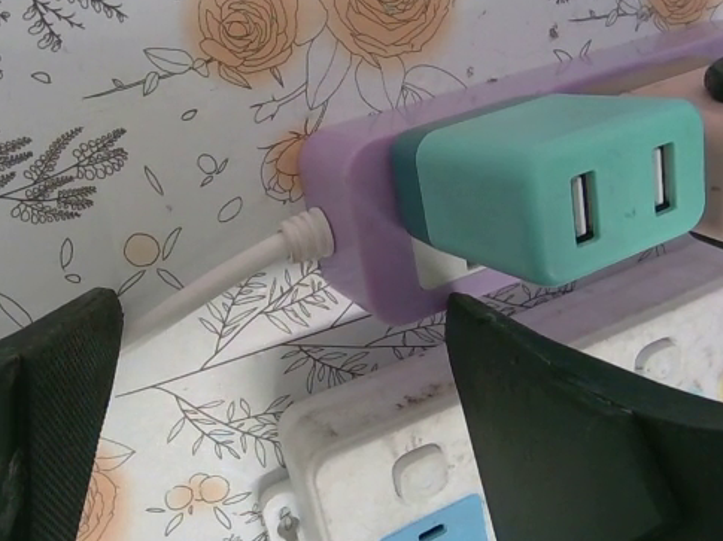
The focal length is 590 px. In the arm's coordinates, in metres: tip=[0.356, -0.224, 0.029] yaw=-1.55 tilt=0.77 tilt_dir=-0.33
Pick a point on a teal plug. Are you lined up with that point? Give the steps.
Teal plug: pixel (550, 191)
Spot straight below the gripper: (261, 286)
Offset right in the image ~ 0.027 m
Offset up in the image ~ 0.032 m
Image right, in the arm's axes = (cos(yaw), sin(yaw)) = (cos(-1.55), sin(-1.55)) = (0.021, -1.000)
Image up, in the arm's axes = (-sin(yaw), cos(yaw)) = (1.000, 0.021)
Move = offset right * image right + offset up * image up = 0.027 * (0.021, -1.000) + 0.032 * (1.000, 0.021) = (0.033, -0.026) m
New position = tip + move = (0.356, -0.224) + (0.033, -0.026) = (0.389, -0.250) m
Length of the move = sqrt(0.033**2 + (-0.026)**2) = 0.042 m
Lined up (within 0.02 m)? 0.042 >= 0.02, so no
